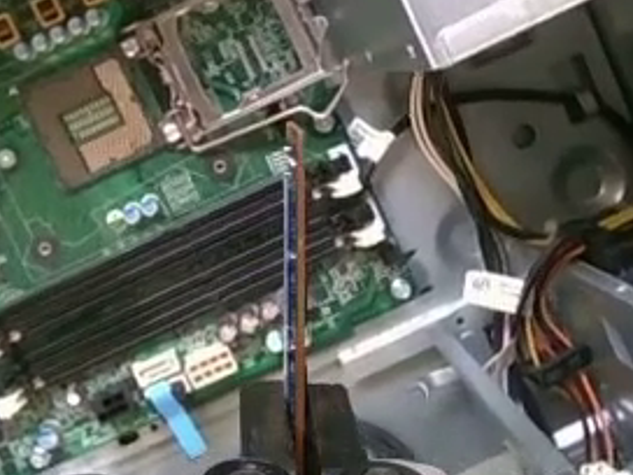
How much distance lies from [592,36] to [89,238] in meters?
0.214

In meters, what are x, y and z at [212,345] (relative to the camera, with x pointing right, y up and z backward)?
(-0.040, -0.041, -0.357)

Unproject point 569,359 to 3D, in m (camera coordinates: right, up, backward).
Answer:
(0.093, -0.045, -0.355)

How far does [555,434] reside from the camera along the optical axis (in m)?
0.391

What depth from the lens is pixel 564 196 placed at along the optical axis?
38.2 cm

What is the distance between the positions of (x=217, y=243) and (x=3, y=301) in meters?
0.087

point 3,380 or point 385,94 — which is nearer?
point 3,380

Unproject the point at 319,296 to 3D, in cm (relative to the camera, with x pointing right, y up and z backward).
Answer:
(0.1, -2.3, -36.6)

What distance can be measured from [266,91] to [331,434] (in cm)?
20.5

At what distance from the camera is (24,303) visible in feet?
1.143

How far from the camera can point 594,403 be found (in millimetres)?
367

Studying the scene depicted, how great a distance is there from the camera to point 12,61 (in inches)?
13.29

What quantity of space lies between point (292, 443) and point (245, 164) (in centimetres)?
21.6

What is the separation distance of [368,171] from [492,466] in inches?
4.54

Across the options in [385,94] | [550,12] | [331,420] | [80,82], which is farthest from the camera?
[385,94]

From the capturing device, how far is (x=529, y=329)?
0.348m

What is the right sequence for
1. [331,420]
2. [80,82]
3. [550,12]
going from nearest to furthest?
[331,420] < [550,12] < [80,82]

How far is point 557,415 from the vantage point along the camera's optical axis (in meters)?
0.391

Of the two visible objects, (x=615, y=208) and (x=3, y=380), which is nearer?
(x=3, y=380)

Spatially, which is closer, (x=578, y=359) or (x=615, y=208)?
(x=578, y=359)

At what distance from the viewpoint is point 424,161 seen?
1.216ft

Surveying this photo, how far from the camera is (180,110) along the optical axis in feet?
1.125

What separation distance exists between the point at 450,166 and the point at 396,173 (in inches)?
0.83
